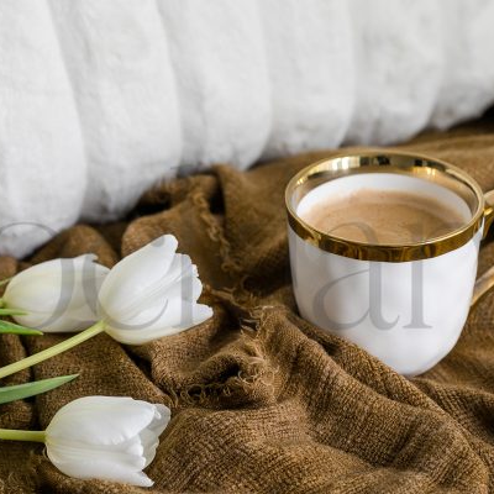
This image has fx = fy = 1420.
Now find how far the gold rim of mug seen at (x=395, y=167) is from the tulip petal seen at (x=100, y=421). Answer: 202mm
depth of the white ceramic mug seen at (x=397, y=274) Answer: 620mm
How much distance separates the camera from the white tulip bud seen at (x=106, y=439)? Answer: 574mm
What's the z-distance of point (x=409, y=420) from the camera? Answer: 612mm
